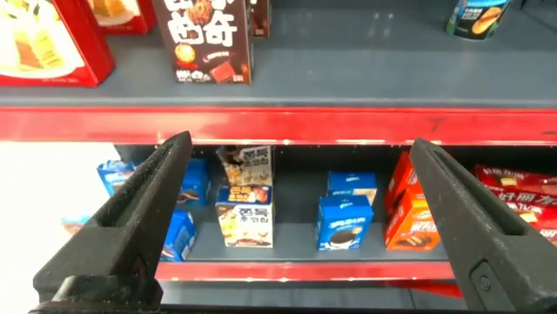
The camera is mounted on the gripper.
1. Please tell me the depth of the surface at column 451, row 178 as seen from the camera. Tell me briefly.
Maybe 9.6cm.
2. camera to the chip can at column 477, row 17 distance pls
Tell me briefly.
The depth is 39.1cm.
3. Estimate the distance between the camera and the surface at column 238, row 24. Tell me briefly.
That's 26.9cm.
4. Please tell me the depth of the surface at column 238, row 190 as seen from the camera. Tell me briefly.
Around 50.2cm.
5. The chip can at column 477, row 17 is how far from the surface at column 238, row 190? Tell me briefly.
44.3cm
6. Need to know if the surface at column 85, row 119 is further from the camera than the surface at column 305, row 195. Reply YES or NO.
NO
